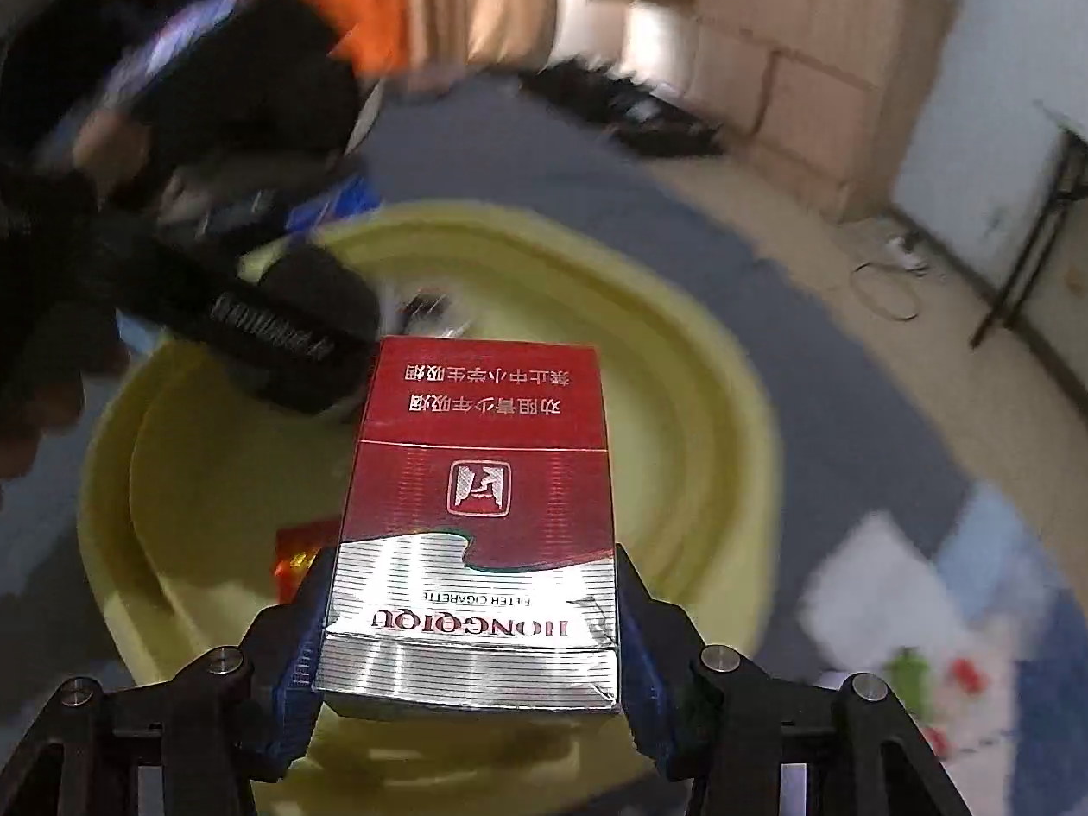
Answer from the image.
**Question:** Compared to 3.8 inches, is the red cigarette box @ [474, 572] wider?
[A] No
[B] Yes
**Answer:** A

